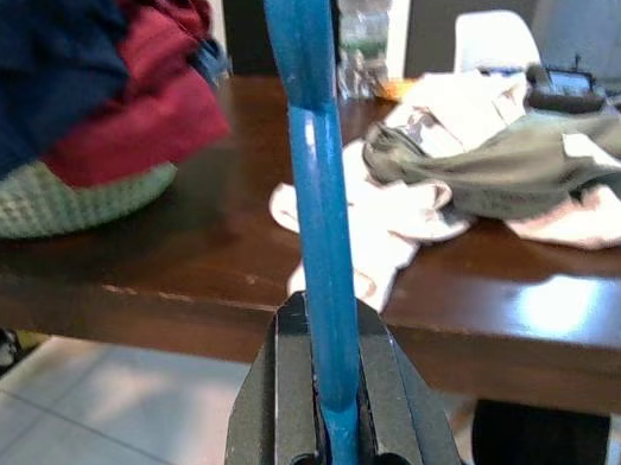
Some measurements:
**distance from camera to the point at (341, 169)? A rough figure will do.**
7 cm.

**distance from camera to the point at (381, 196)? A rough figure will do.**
40 cm.

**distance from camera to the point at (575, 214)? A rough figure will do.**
38 cm.

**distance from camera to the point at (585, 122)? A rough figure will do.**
41 cm.

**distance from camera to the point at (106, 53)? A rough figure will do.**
29 cm.

